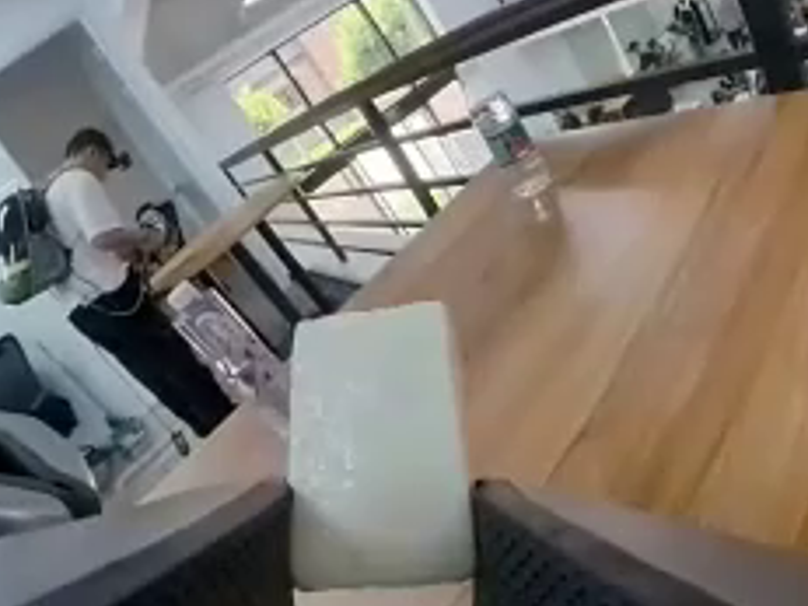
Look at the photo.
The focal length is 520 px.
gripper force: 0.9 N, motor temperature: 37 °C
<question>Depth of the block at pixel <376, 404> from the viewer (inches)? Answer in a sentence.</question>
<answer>The block at pixel <376, 404> sits about 4 inches away.</answer>
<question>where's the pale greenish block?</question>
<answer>between the gripper's two fingers</answer>
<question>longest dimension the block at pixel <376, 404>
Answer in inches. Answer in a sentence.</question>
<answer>It's 2 inches long.</answer>
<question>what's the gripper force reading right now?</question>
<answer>0.9 N</answer>
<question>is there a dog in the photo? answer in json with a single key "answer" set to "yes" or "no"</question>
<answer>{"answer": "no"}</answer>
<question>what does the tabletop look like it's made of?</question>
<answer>it looks like it's made of wood.</answer>
